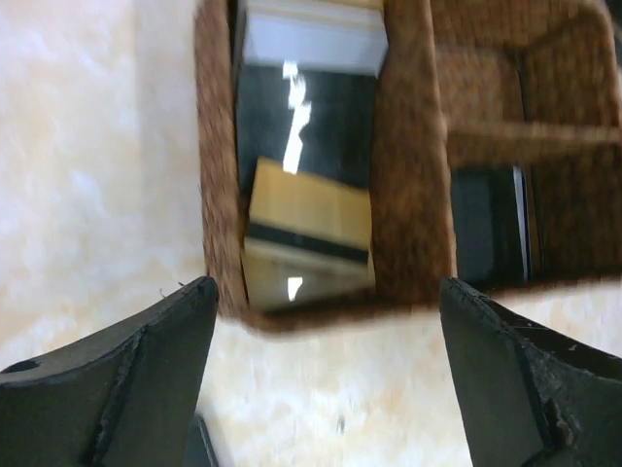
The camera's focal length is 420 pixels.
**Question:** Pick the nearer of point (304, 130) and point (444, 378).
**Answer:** Point (304, 130) is in front.

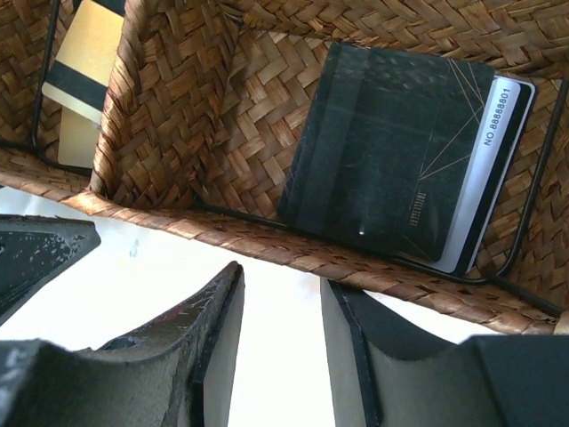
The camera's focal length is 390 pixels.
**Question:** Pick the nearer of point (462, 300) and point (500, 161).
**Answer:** Point (462, 300) is in front.

